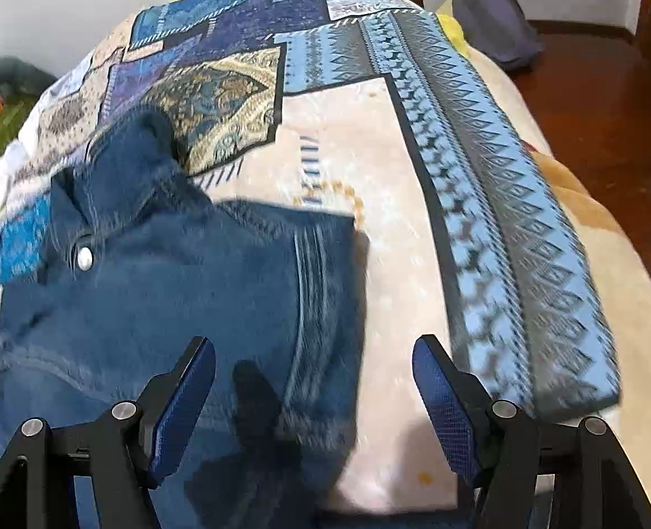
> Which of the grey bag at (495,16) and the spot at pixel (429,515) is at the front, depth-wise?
the spot at pixel (429,515)
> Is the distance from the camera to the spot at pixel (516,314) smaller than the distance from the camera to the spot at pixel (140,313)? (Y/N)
Y
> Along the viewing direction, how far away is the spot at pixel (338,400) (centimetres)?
approx. 13.7 cm
